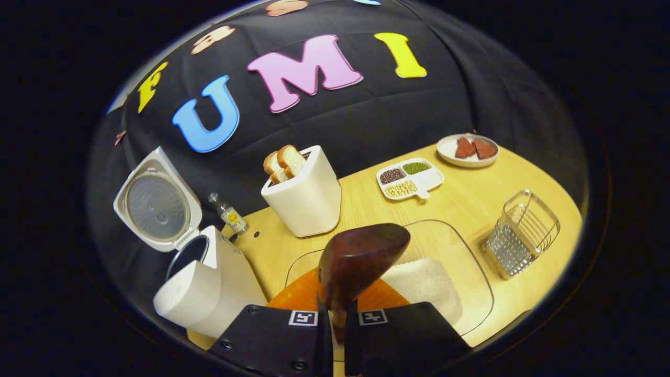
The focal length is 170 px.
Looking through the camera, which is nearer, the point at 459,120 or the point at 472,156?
the point at 472,156

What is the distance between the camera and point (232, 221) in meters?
0.490

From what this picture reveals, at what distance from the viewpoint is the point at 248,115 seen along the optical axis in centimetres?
49.6

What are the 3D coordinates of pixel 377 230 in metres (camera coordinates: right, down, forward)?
(0.019, 0.020, 0.074)

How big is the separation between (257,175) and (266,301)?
539mm

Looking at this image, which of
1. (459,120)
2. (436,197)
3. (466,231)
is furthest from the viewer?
(459,120)

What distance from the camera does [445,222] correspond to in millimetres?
261

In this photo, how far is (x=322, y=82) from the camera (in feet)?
1.549

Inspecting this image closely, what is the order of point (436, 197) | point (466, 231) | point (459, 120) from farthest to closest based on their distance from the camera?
point (459, 120)
point (436, 197)
point (466, 231)

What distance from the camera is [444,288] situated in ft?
0.518

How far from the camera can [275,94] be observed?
18.57 inches

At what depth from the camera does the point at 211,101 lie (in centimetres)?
42.1

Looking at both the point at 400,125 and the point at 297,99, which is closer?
the point at 297,99

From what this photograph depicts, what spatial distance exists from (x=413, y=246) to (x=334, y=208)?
19.0cm

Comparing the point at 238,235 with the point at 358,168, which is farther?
the point at 358,168

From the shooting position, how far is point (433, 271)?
0.625 feet

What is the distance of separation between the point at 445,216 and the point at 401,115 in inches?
19.46

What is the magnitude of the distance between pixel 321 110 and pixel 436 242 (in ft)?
1.843

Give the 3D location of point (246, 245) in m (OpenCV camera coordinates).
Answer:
(-0.279, 0.191, 0.450)

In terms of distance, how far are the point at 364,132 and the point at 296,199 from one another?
0.423 metres

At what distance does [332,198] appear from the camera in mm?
381

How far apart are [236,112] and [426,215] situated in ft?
2.293

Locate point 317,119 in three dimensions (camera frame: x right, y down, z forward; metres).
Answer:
(-0.065, -0.293, 0.545)
